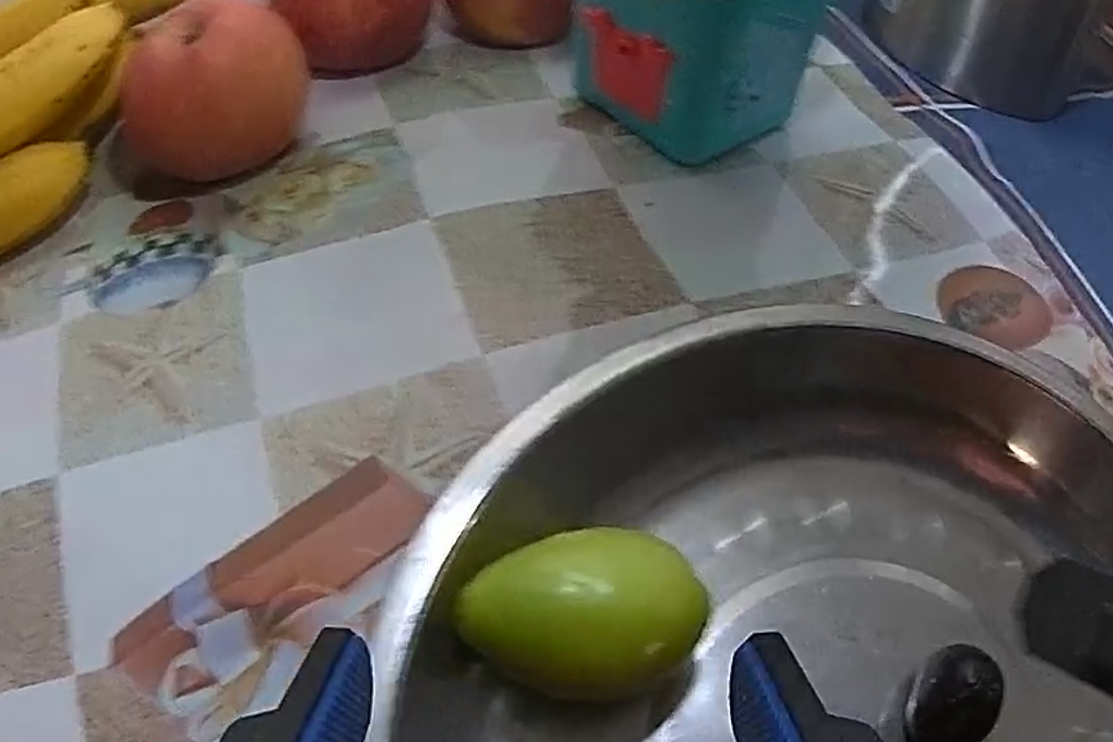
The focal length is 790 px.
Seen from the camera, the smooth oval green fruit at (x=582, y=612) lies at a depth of 158mm.
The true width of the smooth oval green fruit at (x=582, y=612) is 47mm.
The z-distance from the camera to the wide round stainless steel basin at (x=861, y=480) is 213mm.
